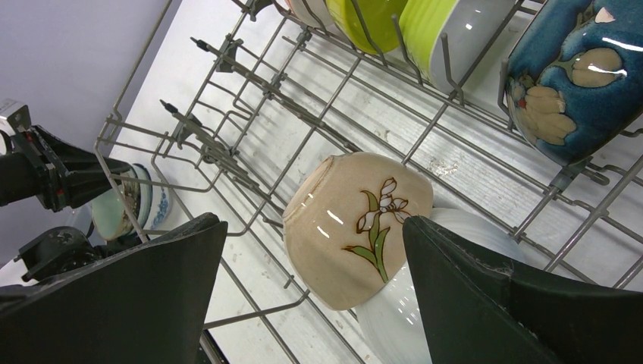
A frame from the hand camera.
<question>Determine whether the white bowl at (409, 318) is positioned farther from the camera than the point at (251, 346).
A) No
B) Yes</question>
<answer>A) No</answer>
<question>What is the distance between the point at (500, 206) and the white bowl at (409, 318), measured point to point?
A) 163mm
B) 353mm</question>
<answer>A) 163mm</answer>
<question>Is the beige flowered bowl at (356, 227) set back farther from the camera than the point at (337, 73)?
A) Yes
B) No</question>
<answer>B) No</answer>
<question>What's the camera depth reading for the point at (124, 98)?
A) 101mm
B) 363mm
C) 192mm
D) 686mm</question>
<answer>D) 686mm</answer>
<question>Quick check: how far is the point at (538, 334) from the point at (337, 73)?
A) 233mm
B) 377mm</question>
<answer>B) 377mm</answer>
